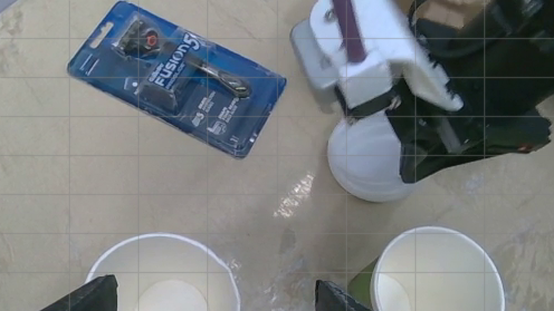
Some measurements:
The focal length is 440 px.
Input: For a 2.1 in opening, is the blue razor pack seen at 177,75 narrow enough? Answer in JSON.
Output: {"estimate": false}
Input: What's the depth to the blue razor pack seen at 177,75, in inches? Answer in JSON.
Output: {"estimate_in": 15.9}
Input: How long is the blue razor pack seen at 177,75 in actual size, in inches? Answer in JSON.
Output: {"estimate_in": 7.8}
